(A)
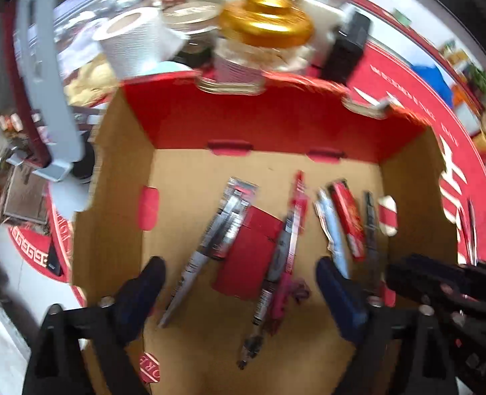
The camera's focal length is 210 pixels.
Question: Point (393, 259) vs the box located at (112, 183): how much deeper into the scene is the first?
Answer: Approx. 5.2 cm.

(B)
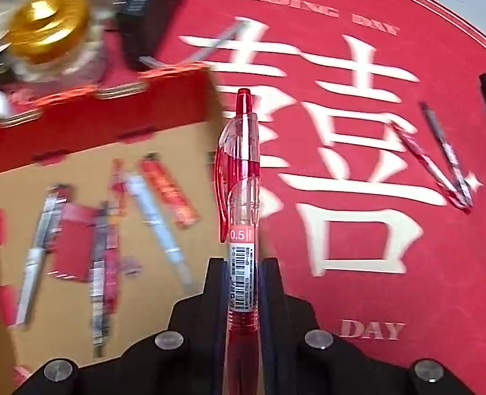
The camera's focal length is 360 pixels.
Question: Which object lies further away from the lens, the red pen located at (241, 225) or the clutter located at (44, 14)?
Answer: The clutter.

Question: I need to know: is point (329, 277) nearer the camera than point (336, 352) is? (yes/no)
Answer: No.

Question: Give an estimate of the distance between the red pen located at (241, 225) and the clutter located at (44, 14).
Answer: Approx. 28.2 cm.

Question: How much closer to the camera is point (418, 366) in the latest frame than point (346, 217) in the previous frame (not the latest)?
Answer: 9.6 cm.

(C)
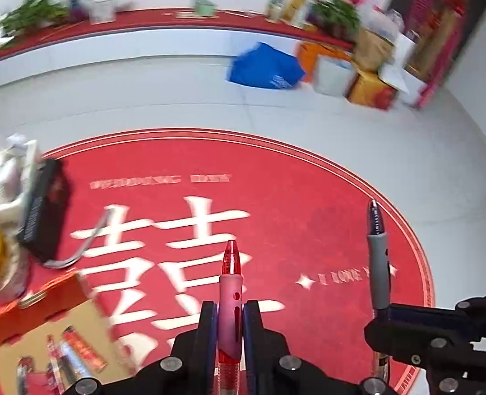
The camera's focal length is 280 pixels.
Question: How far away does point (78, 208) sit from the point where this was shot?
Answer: Approx. 41.1 cm.

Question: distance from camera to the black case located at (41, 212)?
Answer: Approx. 31.1 cm.

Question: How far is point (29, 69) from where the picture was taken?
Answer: Approx. 118.9 cm.

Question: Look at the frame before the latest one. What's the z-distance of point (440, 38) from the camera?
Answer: Approx. 43.9 cm.

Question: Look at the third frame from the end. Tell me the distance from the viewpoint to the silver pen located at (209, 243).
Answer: Approx. 14.1 cm.

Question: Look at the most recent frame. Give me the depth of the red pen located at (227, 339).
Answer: Approx. 10.2 cm.

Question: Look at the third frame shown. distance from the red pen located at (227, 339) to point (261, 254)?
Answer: Approx. 33.1 cm.

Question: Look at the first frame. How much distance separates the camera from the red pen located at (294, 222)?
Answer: Approx. 16.3 cm.

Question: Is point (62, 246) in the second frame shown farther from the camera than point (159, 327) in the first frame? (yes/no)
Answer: Yes.

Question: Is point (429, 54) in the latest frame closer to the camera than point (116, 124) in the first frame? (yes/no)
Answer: No.

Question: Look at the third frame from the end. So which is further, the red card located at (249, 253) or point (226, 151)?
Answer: Point (226, 151).

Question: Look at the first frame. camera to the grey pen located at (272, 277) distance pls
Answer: Approx. 14.7 cm.

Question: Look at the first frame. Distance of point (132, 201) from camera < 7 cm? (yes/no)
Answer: No.

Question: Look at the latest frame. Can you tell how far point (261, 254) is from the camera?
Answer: Approx. 42.9 cm.

